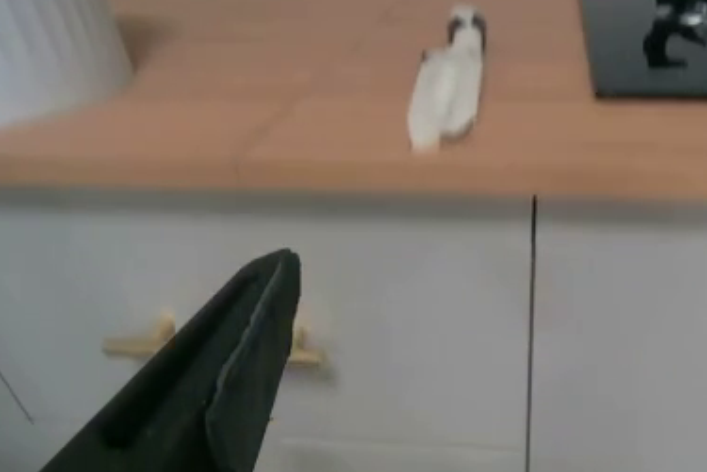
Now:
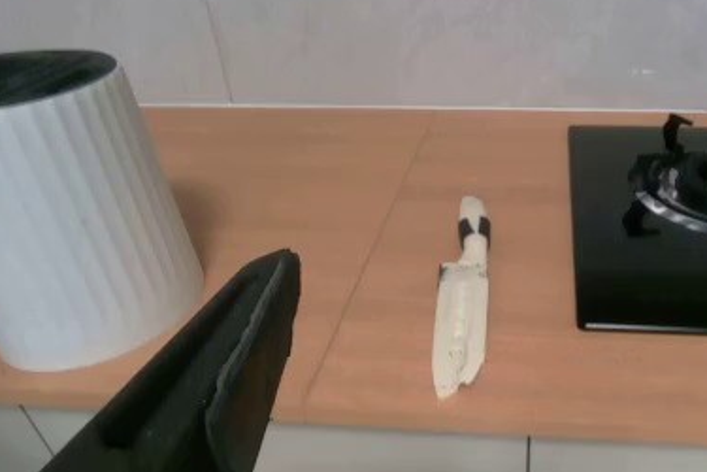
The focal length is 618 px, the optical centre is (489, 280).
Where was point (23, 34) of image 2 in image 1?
out of view
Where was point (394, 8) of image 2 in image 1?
out of view
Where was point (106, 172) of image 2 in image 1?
out of view
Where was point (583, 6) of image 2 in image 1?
out of view
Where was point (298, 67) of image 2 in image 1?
out of view
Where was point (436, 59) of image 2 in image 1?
out of view
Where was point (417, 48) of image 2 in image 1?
out of view
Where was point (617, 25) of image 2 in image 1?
out of view
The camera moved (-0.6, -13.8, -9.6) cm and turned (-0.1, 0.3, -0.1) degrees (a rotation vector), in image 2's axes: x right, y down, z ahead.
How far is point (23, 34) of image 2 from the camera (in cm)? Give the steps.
Match in image 1: out of view, so can't triangulate
Estimated depth ≈ 85.0 cm
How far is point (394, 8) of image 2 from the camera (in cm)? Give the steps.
Match in image 1: out of view, so can't triangulate
Estimated depth ≈ 78.6 cm
